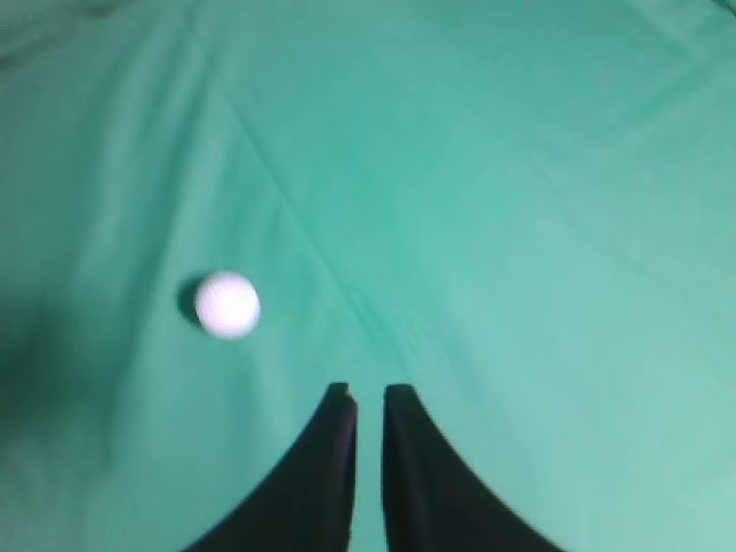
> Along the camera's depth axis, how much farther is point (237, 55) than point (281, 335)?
Depth difference is 10.9cm.
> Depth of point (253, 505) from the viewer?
The depth is 7.3cm.
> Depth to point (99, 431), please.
I'd say 39.0cm.
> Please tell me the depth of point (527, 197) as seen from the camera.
It's 41.9cm away.
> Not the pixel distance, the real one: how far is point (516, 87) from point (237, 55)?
About 25.3cm apart.
